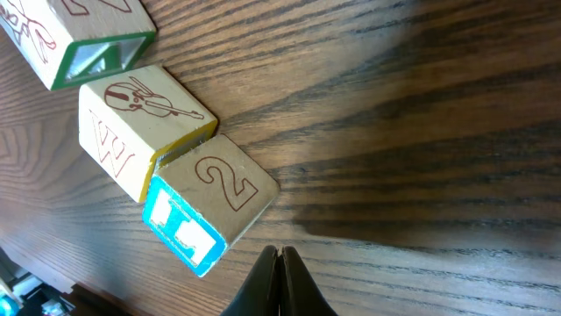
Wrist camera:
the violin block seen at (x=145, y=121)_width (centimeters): 4
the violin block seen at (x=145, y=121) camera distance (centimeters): 8
